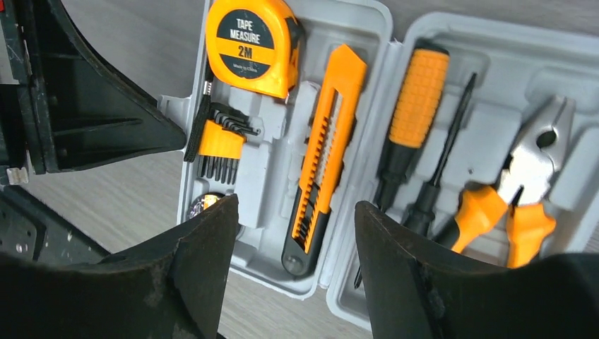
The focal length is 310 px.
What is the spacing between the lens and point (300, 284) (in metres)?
0.226

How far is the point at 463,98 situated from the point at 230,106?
0.148m

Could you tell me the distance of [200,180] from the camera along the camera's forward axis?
0.775 feet

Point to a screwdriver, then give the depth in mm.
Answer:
(413, 106), 172 mm

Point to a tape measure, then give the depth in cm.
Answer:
[247, 46], 18.1 cm

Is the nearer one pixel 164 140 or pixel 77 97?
pixel 77 97

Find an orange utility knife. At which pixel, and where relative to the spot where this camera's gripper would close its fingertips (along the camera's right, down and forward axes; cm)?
(325, 155), offset (1.8, -2.6, 4.6)

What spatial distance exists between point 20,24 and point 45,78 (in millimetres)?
23

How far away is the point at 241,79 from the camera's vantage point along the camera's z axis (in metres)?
0.193

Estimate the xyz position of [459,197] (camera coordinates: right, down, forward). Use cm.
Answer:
(9.4, 1.6, 18.0)

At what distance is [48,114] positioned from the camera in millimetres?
147

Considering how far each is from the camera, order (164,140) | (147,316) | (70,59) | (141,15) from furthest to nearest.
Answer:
(141,15)
(164,140)
(70,59)
(147,316)

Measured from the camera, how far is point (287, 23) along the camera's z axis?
0.174 meters

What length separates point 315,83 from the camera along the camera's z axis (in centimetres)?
19.9

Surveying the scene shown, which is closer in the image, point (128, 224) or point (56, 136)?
point (56, 136)

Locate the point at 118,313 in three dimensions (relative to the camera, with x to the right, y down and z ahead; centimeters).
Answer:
(-3.4, 2.6, 5.6)

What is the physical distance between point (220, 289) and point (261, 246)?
12.6cm

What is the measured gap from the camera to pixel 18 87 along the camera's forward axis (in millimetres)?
136

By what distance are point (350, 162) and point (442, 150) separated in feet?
0.177

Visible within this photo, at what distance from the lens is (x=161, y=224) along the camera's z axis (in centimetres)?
28.2
